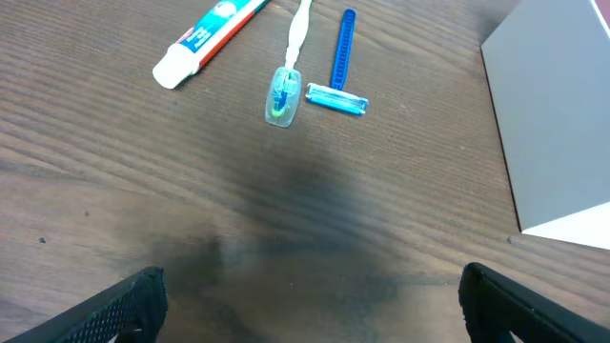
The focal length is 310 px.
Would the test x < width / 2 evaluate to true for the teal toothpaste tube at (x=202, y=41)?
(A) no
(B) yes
(B) yes
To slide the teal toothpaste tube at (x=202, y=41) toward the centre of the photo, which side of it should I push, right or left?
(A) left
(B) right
(A) left
